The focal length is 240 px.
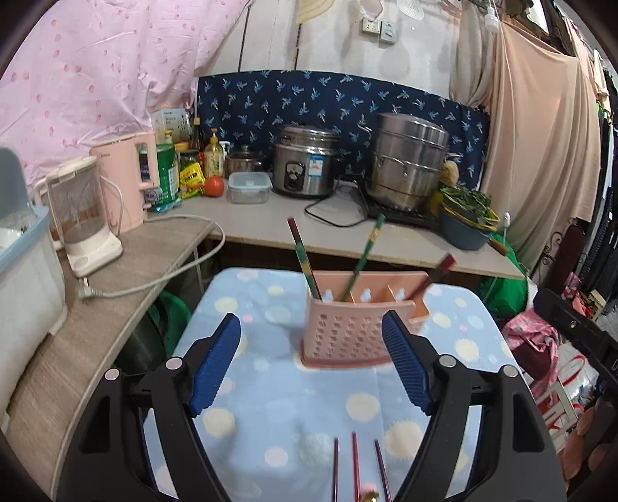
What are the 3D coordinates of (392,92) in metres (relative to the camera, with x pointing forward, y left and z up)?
(0.842, -0.367, 0.706)

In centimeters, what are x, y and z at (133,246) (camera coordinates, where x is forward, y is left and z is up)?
(44.0, 40.7, 0.8)

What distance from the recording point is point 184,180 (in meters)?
0.799

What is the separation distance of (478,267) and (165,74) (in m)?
1.343

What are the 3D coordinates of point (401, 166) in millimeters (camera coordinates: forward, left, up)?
(675, -288, 263)

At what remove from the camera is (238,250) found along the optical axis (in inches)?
25.20

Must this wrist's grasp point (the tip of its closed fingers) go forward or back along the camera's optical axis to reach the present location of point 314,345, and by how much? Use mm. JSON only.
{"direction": "forward", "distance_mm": 189}

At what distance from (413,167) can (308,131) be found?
368mm

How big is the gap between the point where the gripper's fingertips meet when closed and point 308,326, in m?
0.190

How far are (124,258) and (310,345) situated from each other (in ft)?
1.395

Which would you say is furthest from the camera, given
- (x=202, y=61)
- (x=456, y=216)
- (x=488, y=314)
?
(x=202, y=61)

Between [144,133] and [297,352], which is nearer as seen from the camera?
[297,352]

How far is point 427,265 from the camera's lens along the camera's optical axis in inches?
23.71

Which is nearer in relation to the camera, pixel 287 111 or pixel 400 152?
pixel 400 152

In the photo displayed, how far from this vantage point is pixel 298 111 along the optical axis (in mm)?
934

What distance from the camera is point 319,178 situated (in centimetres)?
82.2

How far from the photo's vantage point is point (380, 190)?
0.771 m

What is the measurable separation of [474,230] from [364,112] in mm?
677

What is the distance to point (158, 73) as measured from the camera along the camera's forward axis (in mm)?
581

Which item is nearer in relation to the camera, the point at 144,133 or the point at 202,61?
the point at 144,133

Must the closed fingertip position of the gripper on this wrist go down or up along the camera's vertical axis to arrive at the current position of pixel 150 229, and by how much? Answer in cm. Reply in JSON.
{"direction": "up", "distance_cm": 8.8}

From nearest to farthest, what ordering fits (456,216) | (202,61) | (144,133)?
(144,133)
(456,216)
(202,61)

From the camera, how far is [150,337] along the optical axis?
48.2 centimetres

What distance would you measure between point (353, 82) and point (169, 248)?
962 millimetres

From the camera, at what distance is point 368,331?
303 millimetres

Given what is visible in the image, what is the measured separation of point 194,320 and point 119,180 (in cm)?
39.1

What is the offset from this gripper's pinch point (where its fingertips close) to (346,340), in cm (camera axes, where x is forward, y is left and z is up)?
(18.3, -5.1, -9.0)
